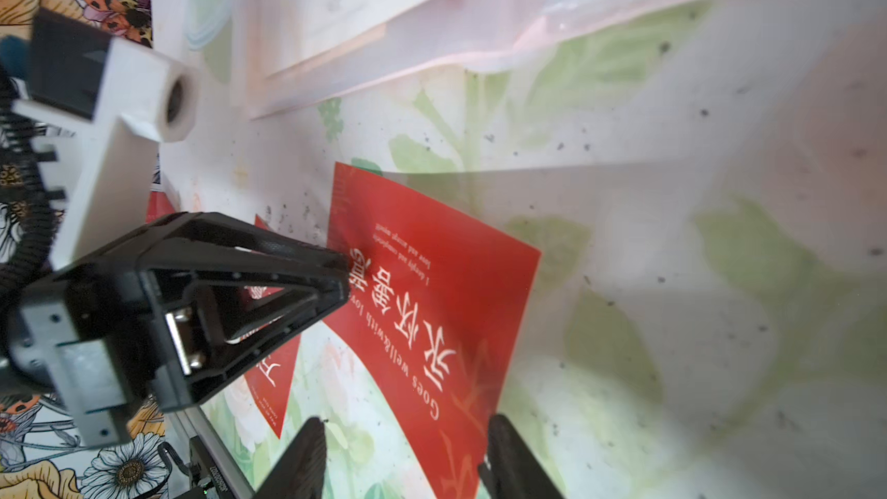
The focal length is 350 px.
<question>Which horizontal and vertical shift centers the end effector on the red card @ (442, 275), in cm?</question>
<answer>right by 1.5 centimeters, up by 0.6 centimeters</answer>
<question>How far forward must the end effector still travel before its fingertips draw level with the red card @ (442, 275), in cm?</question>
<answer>approx. 6.3 centimeters</answer>
